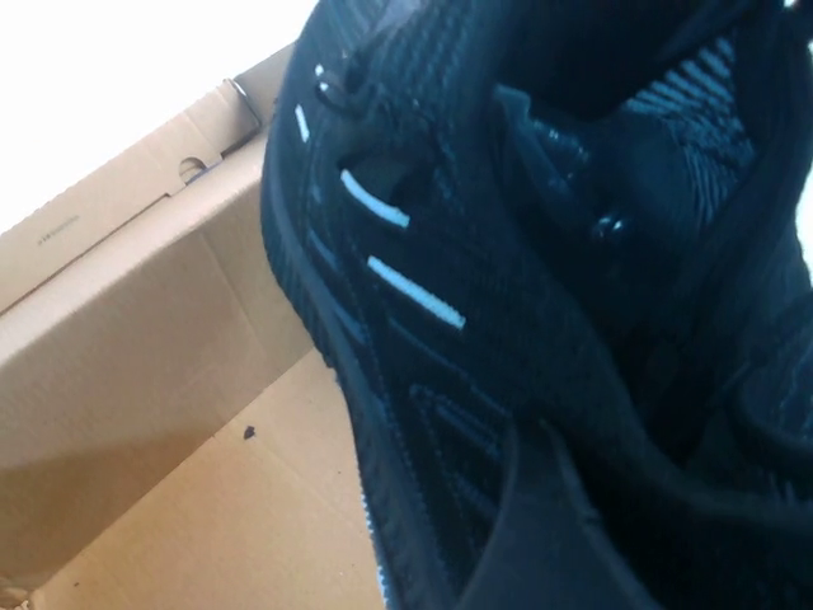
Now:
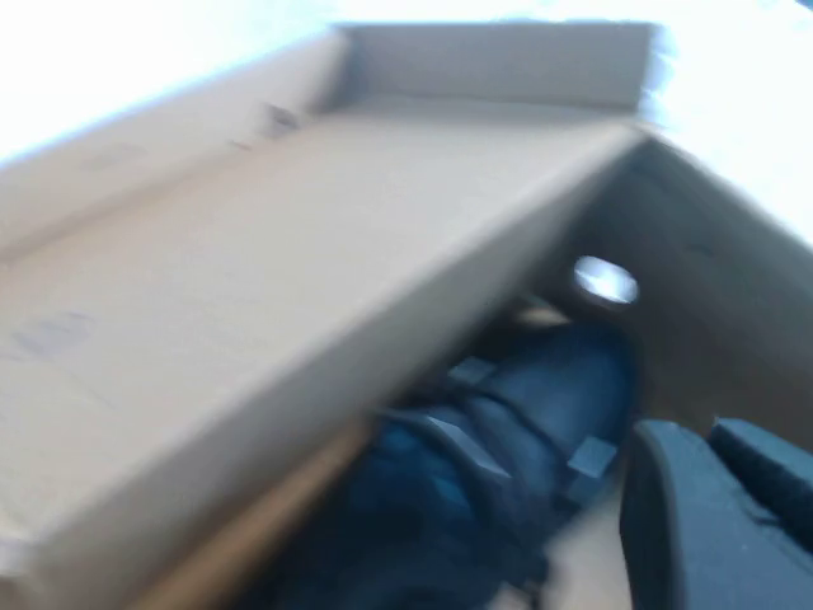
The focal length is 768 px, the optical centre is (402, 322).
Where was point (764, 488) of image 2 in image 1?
on the gripper
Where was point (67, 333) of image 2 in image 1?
out of view
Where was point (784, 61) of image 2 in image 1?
out of view
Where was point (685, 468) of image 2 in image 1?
on the gripper
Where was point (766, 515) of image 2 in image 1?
on the gripper
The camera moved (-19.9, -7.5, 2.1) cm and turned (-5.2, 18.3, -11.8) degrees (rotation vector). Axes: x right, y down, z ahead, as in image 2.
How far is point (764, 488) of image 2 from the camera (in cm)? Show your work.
Same point in image 1: it moves with the camera, so can't triangulate
Estimated depth ≈ 8.9 cm
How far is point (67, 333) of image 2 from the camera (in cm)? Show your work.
Same point in image 1: out of view, so can't triangulate
Estimated depth ≈ 27.9 cm
